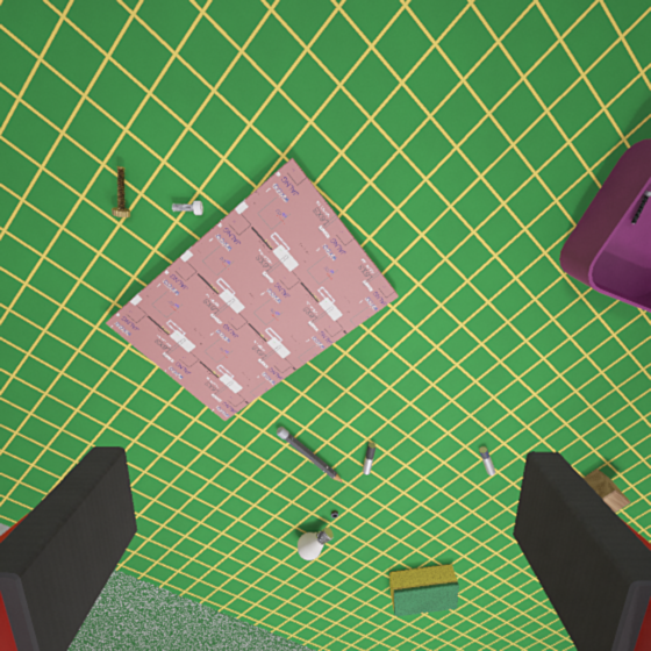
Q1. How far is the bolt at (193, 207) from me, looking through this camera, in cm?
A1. 35.0 centimeters

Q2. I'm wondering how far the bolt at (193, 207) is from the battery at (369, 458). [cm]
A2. 34.9 centimeters

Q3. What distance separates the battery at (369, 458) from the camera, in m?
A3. 0.501 meters

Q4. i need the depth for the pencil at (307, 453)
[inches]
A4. 19.3 inches

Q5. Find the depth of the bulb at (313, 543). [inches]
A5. 21.5 inches

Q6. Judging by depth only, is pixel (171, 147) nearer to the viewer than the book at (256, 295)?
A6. Yes

